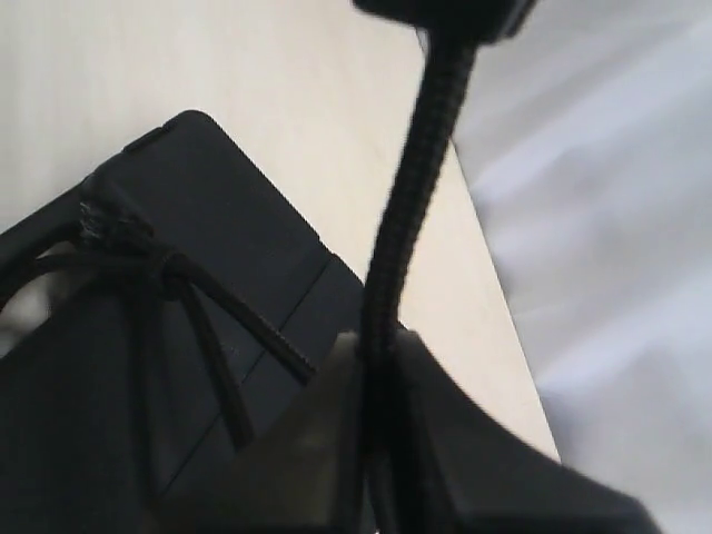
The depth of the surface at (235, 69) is 16.0 inches.
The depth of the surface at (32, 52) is 12.1 inches.
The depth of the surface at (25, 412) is 7.4 inches.
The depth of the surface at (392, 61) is 22.0 inches.
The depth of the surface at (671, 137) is 17.0 inches.
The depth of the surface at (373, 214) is 17.6 inches.
